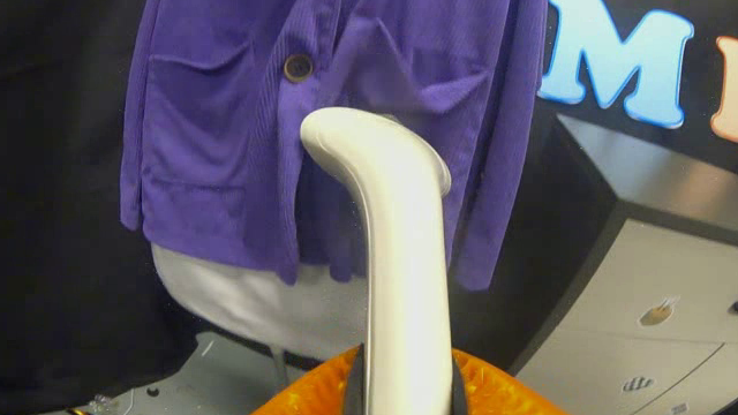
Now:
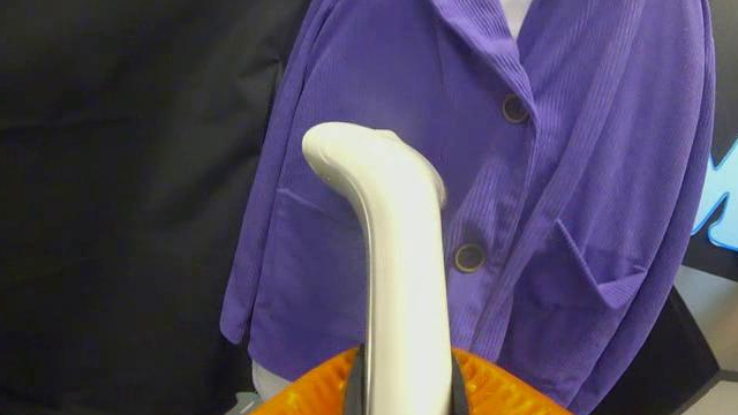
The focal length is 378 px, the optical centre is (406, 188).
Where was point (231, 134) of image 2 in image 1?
hidden
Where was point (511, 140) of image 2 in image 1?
out of view
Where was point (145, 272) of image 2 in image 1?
[81, 211]
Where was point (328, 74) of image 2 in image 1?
out of view
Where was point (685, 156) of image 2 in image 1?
out of view
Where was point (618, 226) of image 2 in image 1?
[446, 28]
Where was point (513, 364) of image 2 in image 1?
hidden
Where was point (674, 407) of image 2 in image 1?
[584, 246]
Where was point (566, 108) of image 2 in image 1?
out of view
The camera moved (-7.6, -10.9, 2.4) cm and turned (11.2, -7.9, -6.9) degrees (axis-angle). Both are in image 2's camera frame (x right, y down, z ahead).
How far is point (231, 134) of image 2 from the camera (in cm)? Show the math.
Same point in image 1: hidden, so can't triangulate
Depth by eye ~ 77.2 cm
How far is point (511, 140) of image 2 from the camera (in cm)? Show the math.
Same point in image 1: out of view, so can't triangulate
Depth by eye ~ 25.0 cm
